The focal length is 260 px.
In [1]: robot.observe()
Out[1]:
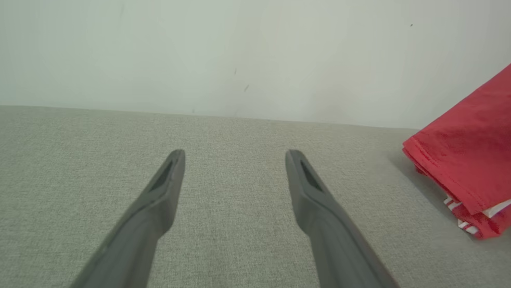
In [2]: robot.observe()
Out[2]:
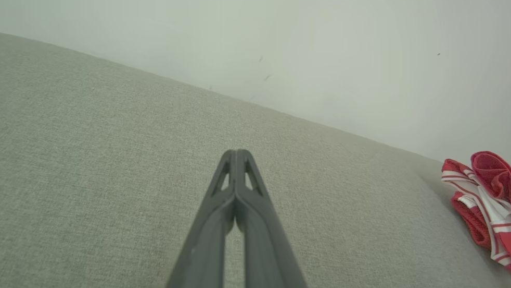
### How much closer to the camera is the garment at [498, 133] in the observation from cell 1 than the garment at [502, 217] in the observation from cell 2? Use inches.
2.1in

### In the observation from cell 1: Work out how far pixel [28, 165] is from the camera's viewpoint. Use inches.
9.1in

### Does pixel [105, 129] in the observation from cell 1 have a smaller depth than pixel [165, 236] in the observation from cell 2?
no

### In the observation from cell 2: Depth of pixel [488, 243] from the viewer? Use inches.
13.7in

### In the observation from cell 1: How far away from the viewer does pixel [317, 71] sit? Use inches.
23.8in

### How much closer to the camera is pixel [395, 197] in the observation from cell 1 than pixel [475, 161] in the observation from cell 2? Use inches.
3.1in

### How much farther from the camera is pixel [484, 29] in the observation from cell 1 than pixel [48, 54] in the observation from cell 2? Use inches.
13.9in

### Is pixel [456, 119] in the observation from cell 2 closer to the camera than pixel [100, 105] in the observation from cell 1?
no

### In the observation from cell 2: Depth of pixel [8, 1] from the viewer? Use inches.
16.1in

